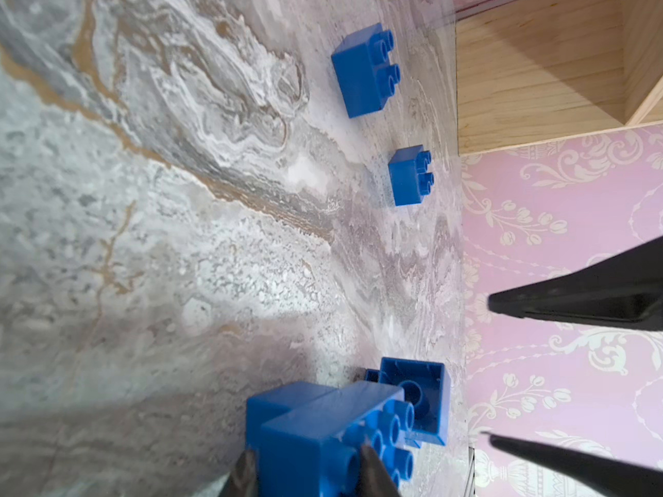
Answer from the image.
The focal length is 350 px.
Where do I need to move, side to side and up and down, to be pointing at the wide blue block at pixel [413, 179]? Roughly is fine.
Right by 75 mm, then up by 28 mm.
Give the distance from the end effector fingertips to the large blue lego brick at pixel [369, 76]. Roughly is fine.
165 mm.
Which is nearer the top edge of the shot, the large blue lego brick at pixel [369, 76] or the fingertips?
The large blue lego brick at pixel [369, 76].
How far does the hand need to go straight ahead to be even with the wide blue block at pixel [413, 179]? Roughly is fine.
187 mm.
